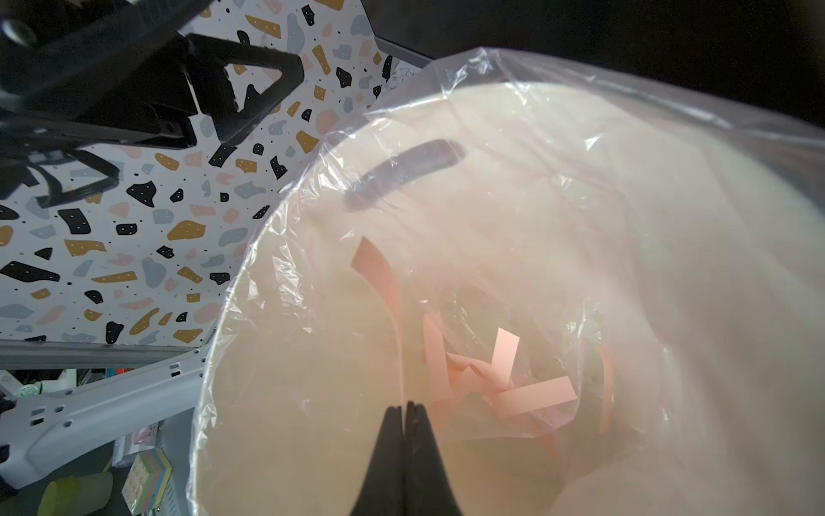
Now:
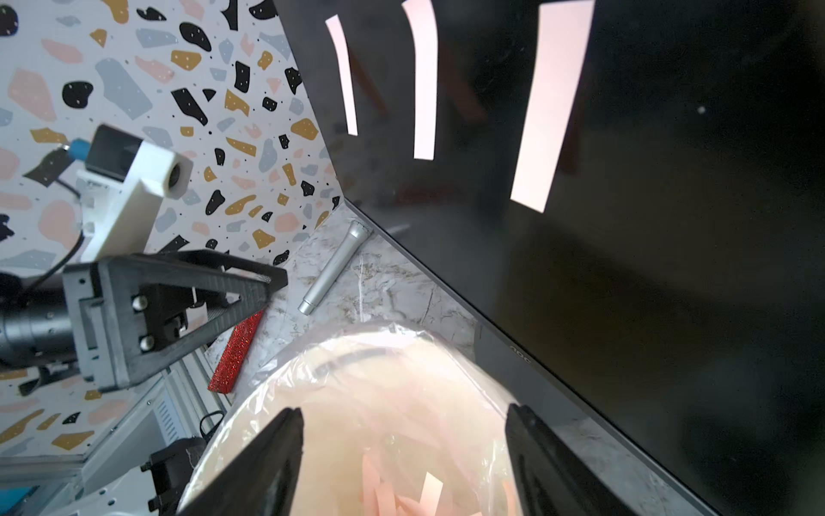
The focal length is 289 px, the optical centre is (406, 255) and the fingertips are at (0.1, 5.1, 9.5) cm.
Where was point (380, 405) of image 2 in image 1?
[437, 243]
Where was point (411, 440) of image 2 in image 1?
[477, 295]
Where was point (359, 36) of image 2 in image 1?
out of view
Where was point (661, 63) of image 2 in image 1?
out of view
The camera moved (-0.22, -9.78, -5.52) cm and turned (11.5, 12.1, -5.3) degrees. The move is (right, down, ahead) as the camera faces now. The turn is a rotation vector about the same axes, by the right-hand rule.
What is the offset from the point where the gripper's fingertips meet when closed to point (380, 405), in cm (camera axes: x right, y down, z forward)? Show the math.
In image 1: (437, 243)
Lens distortion: small, but non-square pixels can throw off triangulation
Depth by eye ≈ 28.3 cm
Right of the camera ≈ -2.6 cm
Down from the camera ≈ 13.7 cm
From the fingertips = (right, down, depth) - fingertips = (-2.6, 13.7, 28.3) - (0.1, 5.1, 9.5) = (-2.7, 8.6, 18.8) cm
Between the fingers? no
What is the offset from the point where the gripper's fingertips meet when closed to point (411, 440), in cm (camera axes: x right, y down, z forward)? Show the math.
In image 1: (477, 295)
Lens distortion: small, but non-square pixels can throw off triangulation
Depth by eye ≈ 31.7 cm
Right of the camera ≈ 0.5 cm
Down from the camera ≈ 18.9 cm
From the fingertips = (right, down, depth) - fingertips = (0.5, 18.9, 31.7) - (0.1, 5.1, 9.5) = (0.4, 13.8, 22.2) cm
Between the fingers? no
